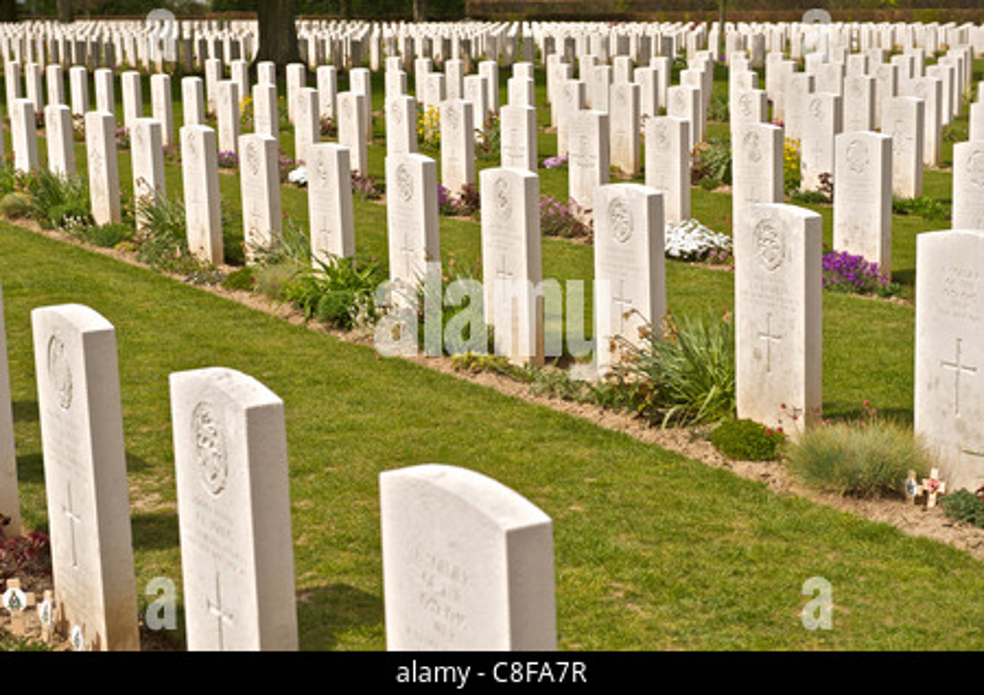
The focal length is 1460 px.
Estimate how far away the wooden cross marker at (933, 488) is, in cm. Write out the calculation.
Edges: (931, 468), (937, 505)
True size parallel to the image plane ≈ 20.1 cm
Size in pixels = √((937 - 931)² + (505 - 468)²) = 37 px
Distance = focal length · true size / size in pixels = 1460 · 20.1 / 37 = 793.1 cm
